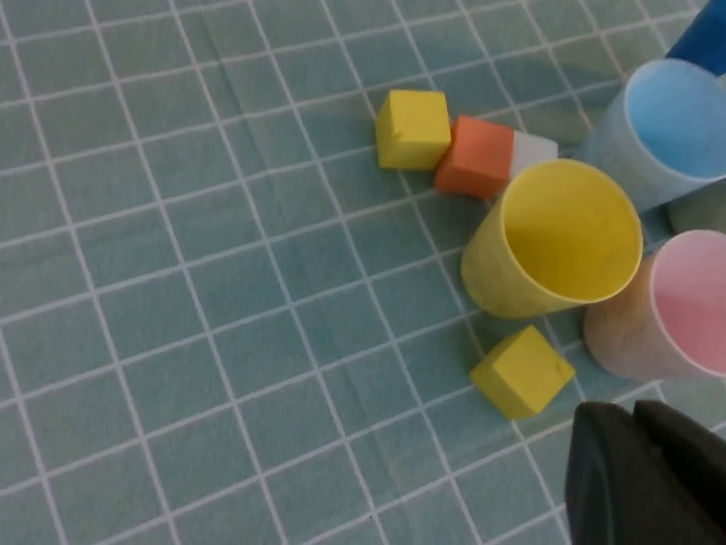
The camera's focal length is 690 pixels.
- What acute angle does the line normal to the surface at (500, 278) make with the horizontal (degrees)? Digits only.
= 8
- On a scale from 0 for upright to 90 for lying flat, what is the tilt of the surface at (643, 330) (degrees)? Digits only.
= 6
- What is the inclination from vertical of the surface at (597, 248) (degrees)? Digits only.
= 10
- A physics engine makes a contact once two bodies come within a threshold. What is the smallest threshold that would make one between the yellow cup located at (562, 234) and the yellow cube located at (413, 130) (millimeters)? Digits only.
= 48
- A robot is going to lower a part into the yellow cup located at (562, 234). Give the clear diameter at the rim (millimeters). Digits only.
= 68
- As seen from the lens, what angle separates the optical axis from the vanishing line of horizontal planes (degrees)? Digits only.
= 67
